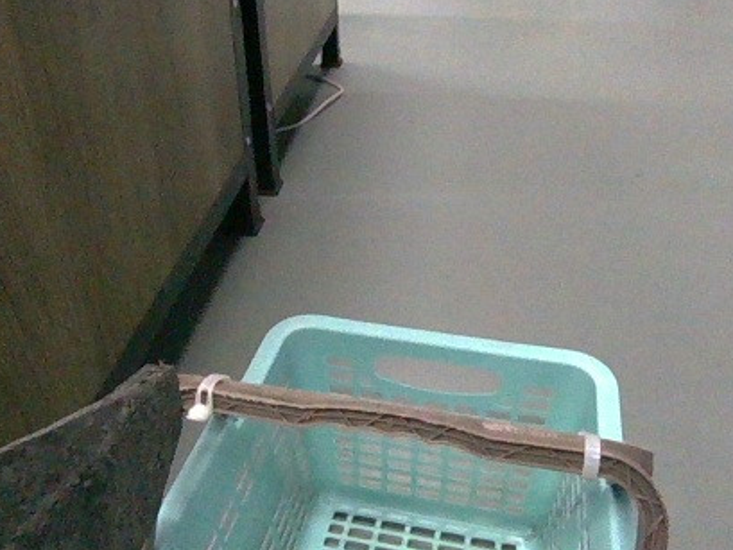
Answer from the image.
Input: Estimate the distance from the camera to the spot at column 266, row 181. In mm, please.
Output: About 1186 mm
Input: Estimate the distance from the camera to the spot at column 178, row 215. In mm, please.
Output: About 834 mm
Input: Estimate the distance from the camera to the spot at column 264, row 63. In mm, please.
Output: About 1079 mm
